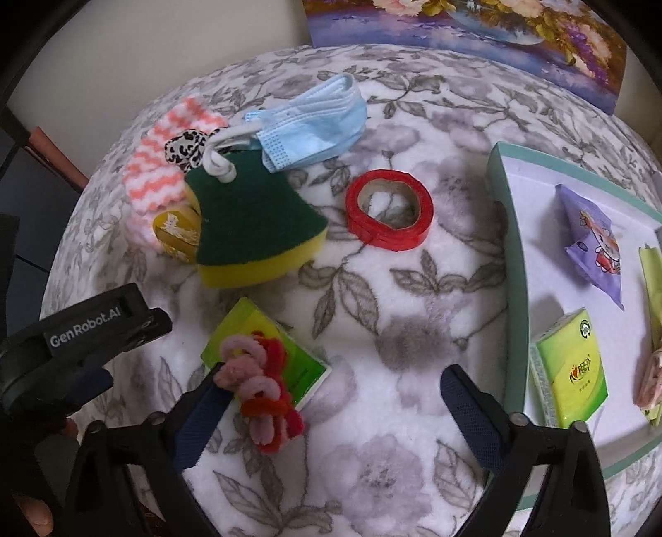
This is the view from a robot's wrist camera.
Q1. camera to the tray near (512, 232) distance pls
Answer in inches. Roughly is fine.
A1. Somewhere near 5in.

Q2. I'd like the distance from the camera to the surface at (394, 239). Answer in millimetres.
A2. Maybe 141mm.

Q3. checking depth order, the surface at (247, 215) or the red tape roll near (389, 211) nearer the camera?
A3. the surface at (247, 215)

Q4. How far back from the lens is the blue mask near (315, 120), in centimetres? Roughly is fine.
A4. Roughly 13cm.

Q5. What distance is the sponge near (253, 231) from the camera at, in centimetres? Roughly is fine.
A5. 13cm.

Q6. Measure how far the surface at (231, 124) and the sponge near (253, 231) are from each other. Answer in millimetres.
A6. Around 214mm.

